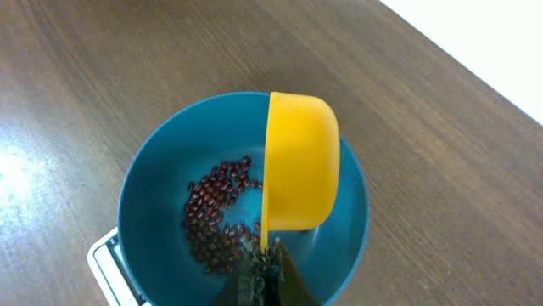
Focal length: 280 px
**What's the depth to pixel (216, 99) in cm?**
21.6 cm

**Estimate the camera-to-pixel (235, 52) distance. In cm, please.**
36.6 cm

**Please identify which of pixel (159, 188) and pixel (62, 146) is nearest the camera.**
pixel (159, 188)

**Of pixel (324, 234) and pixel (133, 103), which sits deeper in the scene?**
pixel (133, 103)

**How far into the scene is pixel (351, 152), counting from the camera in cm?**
19.6 cm

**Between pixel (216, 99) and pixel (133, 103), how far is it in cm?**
17.2 cm

